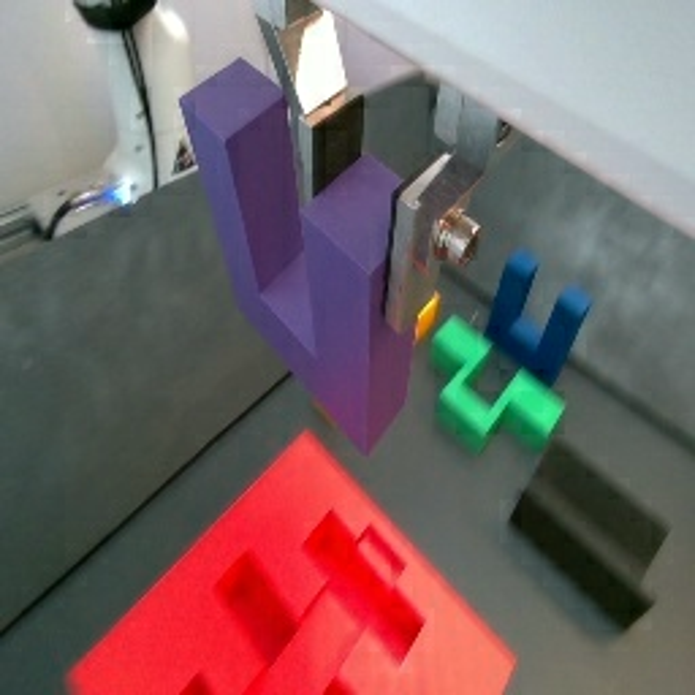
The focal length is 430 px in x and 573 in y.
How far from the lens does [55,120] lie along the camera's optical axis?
73.0 centimetres

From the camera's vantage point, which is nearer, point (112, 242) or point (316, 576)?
point (316, 576)

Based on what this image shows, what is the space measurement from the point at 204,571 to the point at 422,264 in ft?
0.977

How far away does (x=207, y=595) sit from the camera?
33.0 cm

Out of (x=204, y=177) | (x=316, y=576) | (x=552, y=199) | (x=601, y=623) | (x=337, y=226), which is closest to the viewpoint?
(x=337, y=226)

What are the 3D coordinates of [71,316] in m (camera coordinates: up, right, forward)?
(0.024, -0.249, 0.392)

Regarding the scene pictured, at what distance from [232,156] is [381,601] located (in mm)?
312

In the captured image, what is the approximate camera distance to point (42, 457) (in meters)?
0.373

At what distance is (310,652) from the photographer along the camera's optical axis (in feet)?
1.054

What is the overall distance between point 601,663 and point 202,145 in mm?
442

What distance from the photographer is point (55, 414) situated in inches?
14.98

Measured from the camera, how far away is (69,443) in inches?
15.18

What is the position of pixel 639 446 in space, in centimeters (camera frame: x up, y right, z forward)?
(-8.7, 36.3, 50.9)

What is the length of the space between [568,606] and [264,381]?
35.9 centimetres

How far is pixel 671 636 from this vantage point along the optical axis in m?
0.388

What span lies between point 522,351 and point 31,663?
0.568 meters

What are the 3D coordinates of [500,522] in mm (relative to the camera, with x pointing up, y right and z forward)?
(-135, 168, 441)

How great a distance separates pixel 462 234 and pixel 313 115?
0.172 ft

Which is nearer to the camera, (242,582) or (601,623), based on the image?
(242,582)

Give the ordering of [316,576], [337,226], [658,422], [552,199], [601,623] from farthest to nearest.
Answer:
[552,199]
[658,422]
[601,623]
[316,576]
[337,226]

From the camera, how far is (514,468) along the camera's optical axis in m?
0.479

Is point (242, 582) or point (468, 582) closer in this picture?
point (242, 582)

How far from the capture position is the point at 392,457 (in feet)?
1.565
